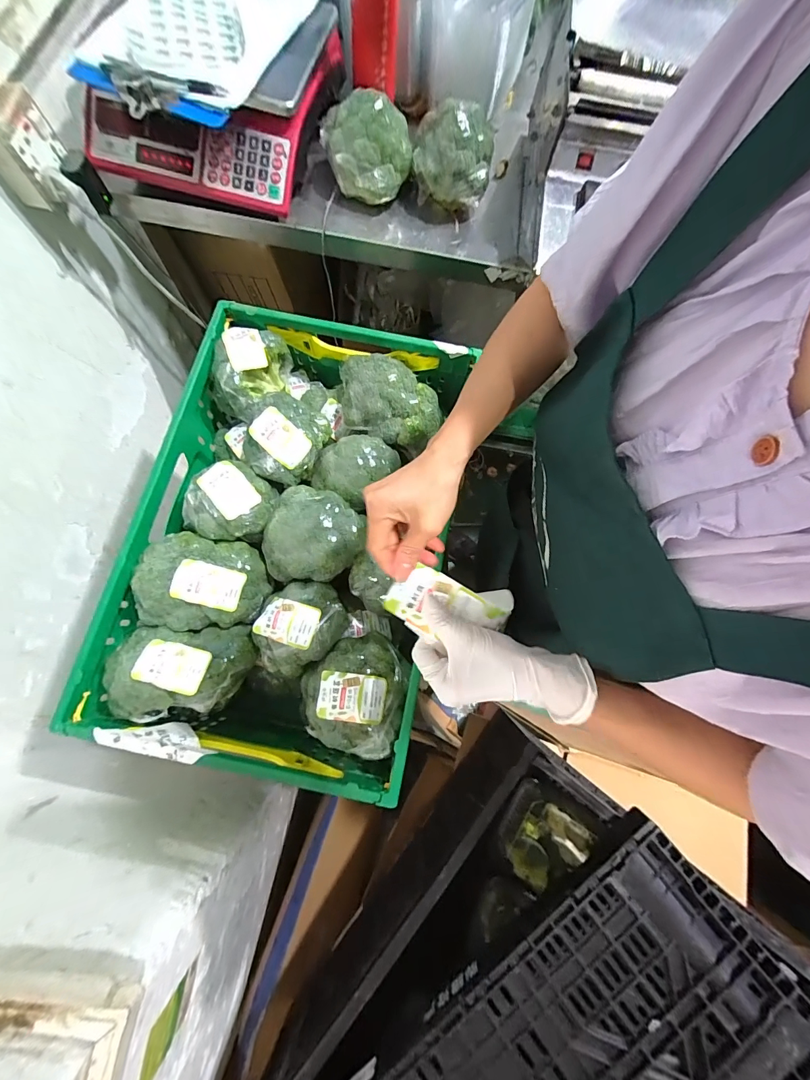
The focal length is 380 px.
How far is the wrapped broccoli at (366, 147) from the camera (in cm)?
54.6
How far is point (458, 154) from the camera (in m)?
0.52
